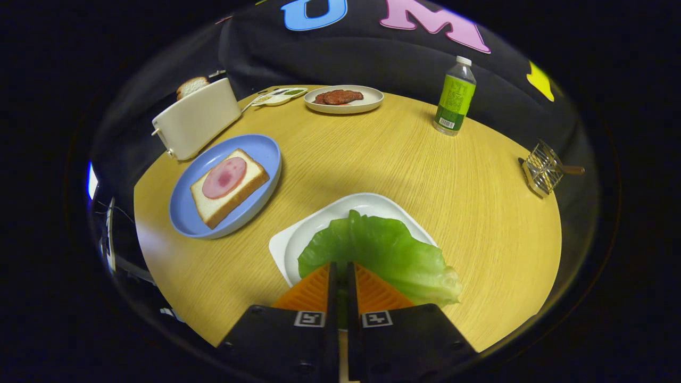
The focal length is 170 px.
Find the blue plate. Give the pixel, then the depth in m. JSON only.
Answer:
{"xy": [266, 151], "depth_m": 0.245}

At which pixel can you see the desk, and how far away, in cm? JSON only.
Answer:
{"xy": [372, 159], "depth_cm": 24.5}

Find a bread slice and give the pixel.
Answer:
(191,85)

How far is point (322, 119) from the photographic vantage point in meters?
0.34

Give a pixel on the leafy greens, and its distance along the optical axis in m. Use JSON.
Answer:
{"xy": [383, 252], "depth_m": 0.144}

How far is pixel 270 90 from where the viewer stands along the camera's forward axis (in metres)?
0.57

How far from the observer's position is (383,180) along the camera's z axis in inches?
8.63

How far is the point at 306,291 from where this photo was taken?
0.10 metres

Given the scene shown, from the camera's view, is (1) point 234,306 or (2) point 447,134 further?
(2) point 447,134

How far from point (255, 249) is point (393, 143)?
0.878 ft

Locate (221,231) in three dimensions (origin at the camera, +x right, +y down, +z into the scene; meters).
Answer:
(-0.132, 0.040, 0.149)

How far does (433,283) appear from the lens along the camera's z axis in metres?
0.12

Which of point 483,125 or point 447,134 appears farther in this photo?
point 483,125

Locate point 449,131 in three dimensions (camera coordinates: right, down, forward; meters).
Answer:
(0.213, -0.157, 0.286)

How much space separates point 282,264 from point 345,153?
0.19 meters

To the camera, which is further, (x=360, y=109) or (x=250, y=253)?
(x=360, y=109)

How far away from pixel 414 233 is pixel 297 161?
0.20 m

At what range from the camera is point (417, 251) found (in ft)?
0.45

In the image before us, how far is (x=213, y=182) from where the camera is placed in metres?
0.20

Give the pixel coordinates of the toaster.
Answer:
(196,118)

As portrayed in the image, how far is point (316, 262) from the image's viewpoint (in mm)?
147

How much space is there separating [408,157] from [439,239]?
149 millimetres

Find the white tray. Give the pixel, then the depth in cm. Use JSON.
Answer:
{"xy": [290, 242], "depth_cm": 16.3}
